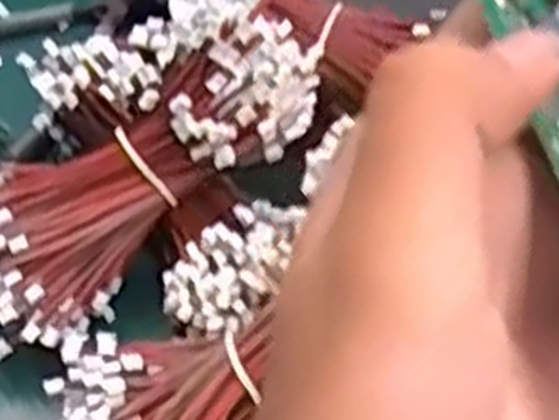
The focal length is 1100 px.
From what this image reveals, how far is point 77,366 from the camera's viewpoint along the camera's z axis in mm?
419

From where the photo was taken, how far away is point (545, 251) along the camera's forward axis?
0.575ft

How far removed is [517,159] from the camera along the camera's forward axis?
0.167m

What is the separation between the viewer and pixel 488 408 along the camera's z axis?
0.143 metres

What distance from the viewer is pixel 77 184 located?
0.444 m

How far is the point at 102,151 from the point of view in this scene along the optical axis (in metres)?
0.451

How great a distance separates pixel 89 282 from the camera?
0.439 m

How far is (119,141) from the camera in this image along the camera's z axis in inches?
17.76

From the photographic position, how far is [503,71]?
152mm
